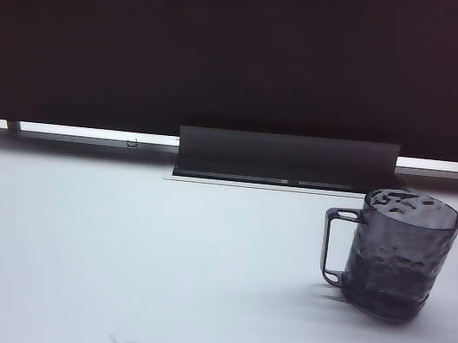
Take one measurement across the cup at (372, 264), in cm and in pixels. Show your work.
Real span ≈ 12.1 cm
Edges: (354, 305), (406, 190)
Span in the image = √((406 − 354)² + (305 − 190)²) = 126 px
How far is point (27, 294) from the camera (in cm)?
35.5
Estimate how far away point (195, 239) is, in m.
0.456
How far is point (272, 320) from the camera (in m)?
0.348
